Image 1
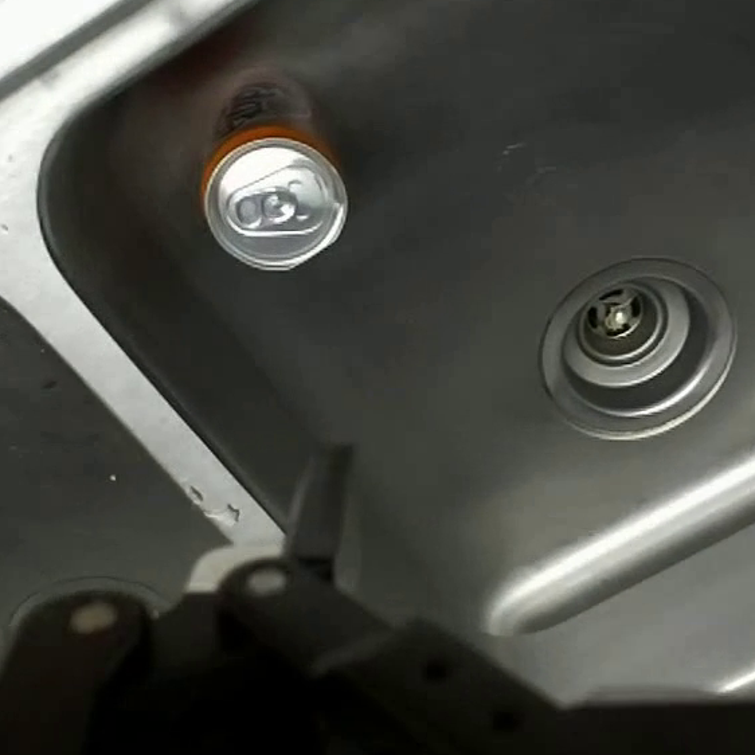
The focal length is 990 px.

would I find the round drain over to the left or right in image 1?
right
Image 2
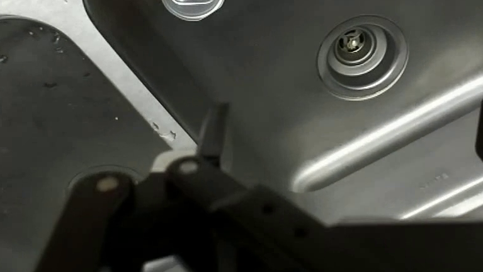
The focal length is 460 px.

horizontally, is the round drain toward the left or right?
right
